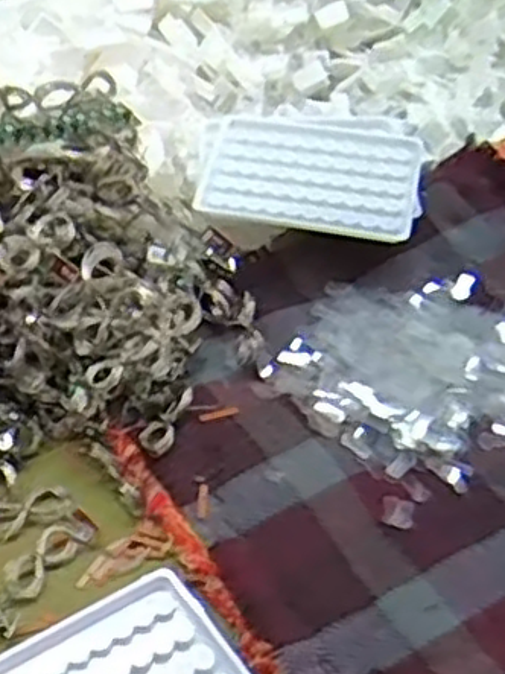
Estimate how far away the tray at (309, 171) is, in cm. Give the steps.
Opposite edges: (200, 153), (419, 185)
Real size ≈ 14.1 cm
Size in the image = sqrt((419 - 200)^2 + (185 - 153)^2) = 221 px
Focal length ≈ 930 px
Distance = focal length * real size / size in the image = 930 * 14.1 / 221 = 59.3 cm
